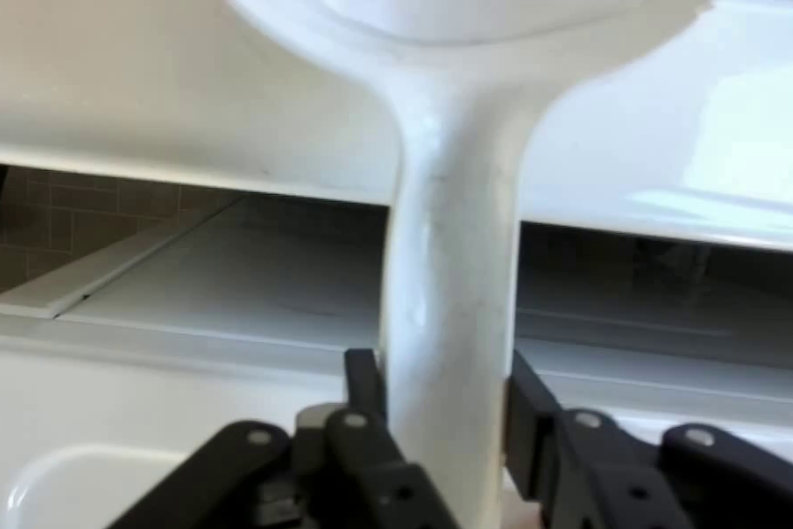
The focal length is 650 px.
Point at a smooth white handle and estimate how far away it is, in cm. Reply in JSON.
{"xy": [454, 218], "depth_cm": 15.7}
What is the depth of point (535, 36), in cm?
14.7
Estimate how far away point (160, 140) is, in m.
0.220
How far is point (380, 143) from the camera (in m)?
0.220
